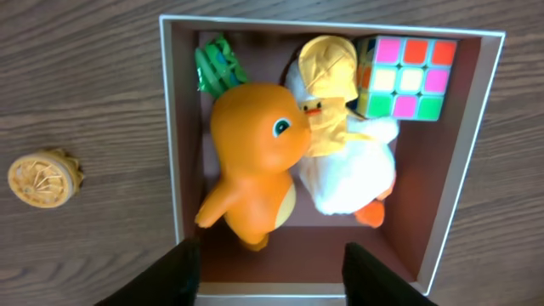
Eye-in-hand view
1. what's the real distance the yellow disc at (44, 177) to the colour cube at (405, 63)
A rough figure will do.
The yellow disc at (44, 177) and the colour cube at (405, 63) sit about 31 centimetres from each other.
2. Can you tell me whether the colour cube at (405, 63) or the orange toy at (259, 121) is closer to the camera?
Between the colour cube at (405, 63) and the orange toy at (259, 121), the one more in the foreground is the orange toy.
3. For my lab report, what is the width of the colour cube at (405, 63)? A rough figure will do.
From the image, the width of the colour cube at (405, 63) is estimated at 6 centimetres.
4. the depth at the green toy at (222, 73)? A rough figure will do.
The green toy at (222, 73) lies at roughly 19 centimetres from the camera.
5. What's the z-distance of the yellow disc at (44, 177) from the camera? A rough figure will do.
The depth of the yellow disc at (44, 177) is 24 centimetres.
